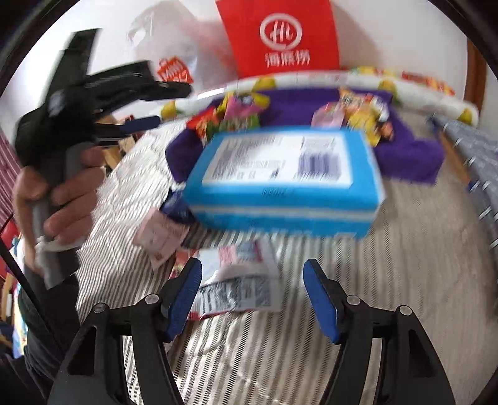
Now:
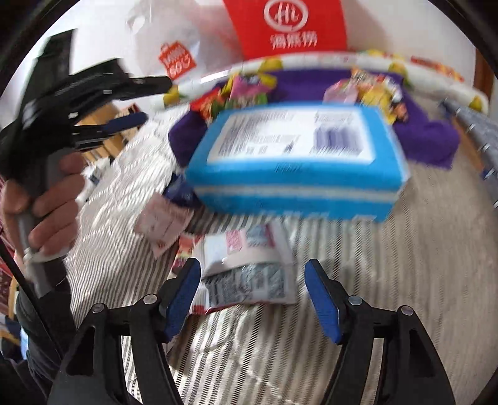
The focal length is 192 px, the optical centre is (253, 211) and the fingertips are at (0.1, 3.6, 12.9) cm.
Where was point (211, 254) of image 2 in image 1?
[205, 266]
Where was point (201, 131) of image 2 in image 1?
[196, 150]
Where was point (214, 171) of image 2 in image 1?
[208, 192]
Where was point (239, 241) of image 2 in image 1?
[230, 256]
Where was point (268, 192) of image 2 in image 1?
[257, 212]
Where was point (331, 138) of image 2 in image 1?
[313, 164]
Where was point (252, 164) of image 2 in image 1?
[242, 188]
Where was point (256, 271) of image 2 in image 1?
[244, 282]
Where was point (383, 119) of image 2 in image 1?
[366, 142]
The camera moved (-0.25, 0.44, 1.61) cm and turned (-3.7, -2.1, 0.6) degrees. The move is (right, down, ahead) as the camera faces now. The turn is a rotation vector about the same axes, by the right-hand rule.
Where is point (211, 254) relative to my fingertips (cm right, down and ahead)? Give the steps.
Match in image 1: (205, 266)
Lens distortion: small
With the camera's turn undone = (205, 266) rotated by (3.7, 2.1, -0.6) degrees = (214, 253)
Shift in x = 214 - 211 = 3 px, too small to triangulate
Estimated depth ≈ 13.4 cm
Right of the camera = (x - centre x) · depth / focal length = (211 - 253) · 13.4 / 192 = -2.9 cm
Down from the camera = (y - centre y) · depth / focal length = (254 - 211) · 13.4 / 192 = 3.0 cm
Offset = (right, down, depth) - fingertips = (-2.9, 3.0, 13.4) - (0.1, 3.6, 12.9) = (-3.0, -0.6, 0.5) cm
Between the fingers? maybe
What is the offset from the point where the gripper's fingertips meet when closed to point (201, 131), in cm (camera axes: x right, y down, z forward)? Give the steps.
Match in image 1: (196, 150)
Lens distortion: small
With the camera's turn undone = (196, 150) rotated by (3.7, 2.1, -0.6) degrees = (202, 137)
Shift in y = 137 - 131 = 6 px, too small to triangulate
Estimated depth ≈ 20.9 cm
Right of the camera ≈ -6.2 cm
Down from the camera ≈ -9.5 cm
Offset = (right, down, depth) - fingertips = (-6.2, -9.5, 20.9) - (0.1, 3.6, 12.9) = (-6.3, -13.1, 8.0) cm
Between the fingers? no
